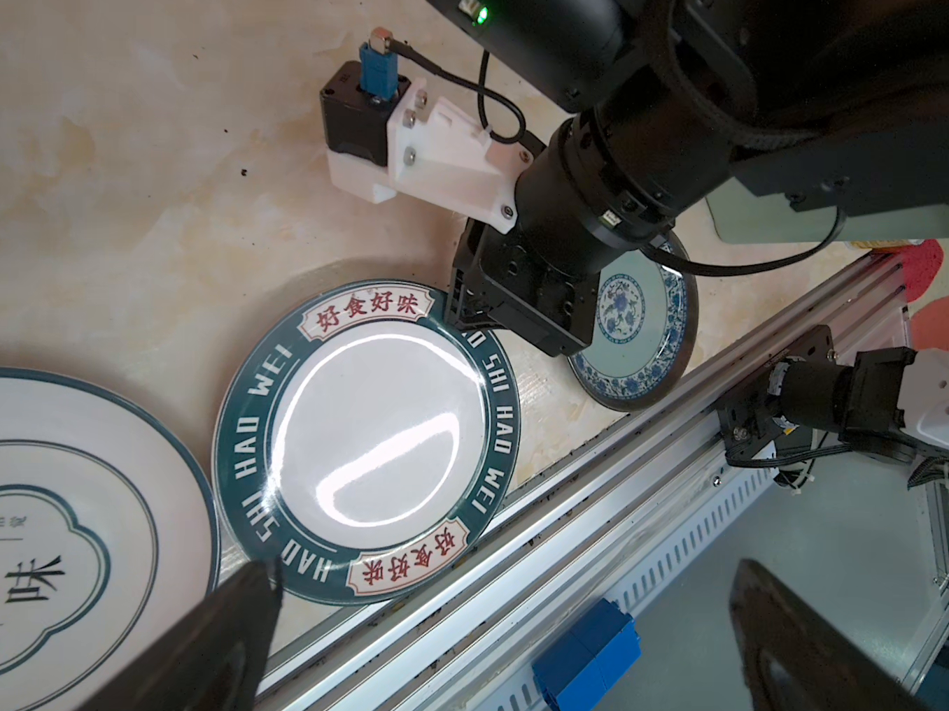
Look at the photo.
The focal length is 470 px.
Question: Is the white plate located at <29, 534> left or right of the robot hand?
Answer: left

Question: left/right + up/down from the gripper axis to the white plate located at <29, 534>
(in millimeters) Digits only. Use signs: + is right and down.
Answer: [-219, 95]

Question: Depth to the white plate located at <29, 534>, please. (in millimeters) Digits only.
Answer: 217

